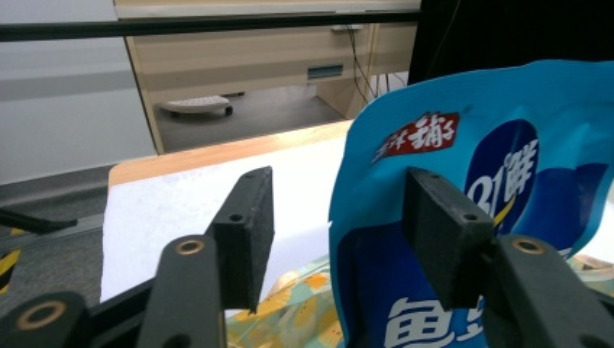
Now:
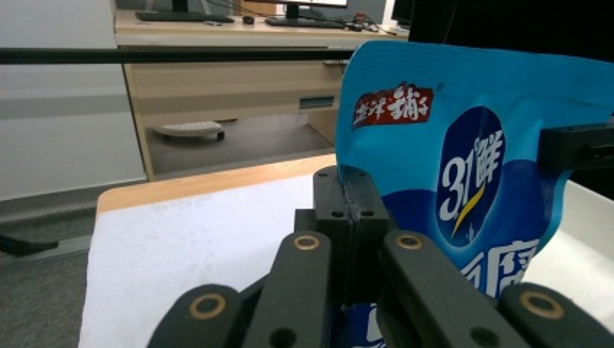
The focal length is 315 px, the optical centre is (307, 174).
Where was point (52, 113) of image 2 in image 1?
[60, 92]
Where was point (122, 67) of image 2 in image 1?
[125, 41]
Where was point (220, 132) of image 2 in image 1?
[228, 107]
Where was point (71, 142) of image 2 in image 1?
[81, 122]
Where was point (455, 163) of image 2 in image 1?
moved
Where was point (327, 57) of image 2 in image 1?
[335, 22]
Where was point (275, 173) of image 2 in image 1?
[287, 142]
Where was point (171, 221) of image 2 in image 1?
[183, 192]
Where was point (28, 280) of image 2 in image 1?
[52, 256]
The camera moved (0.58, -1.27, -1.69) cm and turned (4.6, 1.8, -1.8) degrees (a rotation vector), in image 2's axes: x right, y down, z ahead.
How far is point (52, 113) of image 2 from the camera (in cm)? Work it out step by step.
Match in image 1: (60, 92)
Lens distortion: small
With the camera's turn undone = (60, 92) rotated by (-4.6, -1.8, 1.8) degrees = (51, 109)
Disparity in y = 109 − 113 = -4 px, too small to triangulate
Depth ≈ 119.4 cm
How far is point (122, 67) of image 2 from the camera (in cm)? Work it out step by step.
Match in image 1: (125, 41)
Lens distortion: small
With the camera's turn undone = (125, 41) rotated by (-4.6, -1.8, 1.8) degrees = (121, 62)
Disparity in y = 62 − 67 = -5 px, too small to triangulate
Depth ≈ 123.0 cm
